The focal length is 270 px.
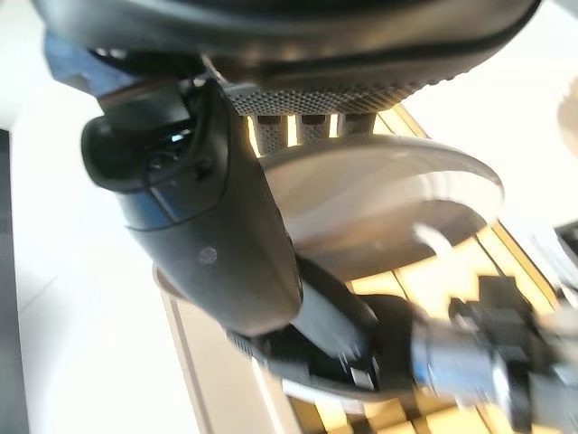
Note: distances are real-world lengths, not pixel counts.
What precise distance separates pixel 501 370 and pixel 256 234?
18.3 centimetres

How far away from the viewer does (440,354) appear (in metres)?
0.178

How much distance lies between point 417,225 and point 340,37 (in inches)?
6.81

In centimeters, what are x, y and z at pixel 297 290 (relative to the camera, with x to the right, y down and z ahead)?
(0.4, 2.6, 11.1)

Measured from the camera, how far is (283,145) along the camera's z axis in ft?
0.419

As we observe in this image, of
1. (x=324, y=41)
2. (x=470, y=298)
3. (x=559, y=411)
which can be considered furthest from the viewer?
(x=470, y=298)

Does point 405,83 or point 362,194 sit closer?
point 405,83

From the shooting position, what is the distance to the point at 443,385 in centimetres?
17.4

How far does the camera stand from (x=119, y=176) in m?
0.060

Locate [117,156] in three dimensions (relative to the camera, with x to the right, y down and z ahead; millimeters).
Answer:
(-38, -15, 61)

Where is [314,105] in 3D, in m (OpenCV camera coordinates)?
(0.008, -0.037, 0.084)

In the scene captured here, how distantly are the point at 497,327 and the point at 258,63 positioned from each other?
0.703ft

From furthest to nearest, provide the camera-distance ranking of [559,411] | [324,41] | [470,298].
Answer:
[470,298]
[559,411]
[324,41]

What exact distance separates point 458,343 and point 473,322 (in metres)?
0.023

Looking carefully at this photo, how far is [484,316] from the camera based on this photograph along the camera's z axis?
0.625 feet

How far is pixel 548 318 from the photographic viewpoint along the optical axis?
0.646 feet

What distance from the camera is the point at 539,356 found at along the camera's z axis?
16.3 centimetres

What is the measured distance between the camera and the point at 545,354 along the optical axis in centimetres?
16.4

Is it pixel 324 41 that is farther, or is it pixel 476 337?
pixel 476 337

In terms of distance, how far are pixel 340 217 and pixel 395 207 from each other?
1.58 inches

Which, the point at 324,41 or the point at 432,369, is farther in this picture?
the point at 432,369

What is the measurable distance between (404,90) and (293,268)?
66mm

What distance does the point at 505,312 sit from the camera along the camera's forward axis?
0.190 m
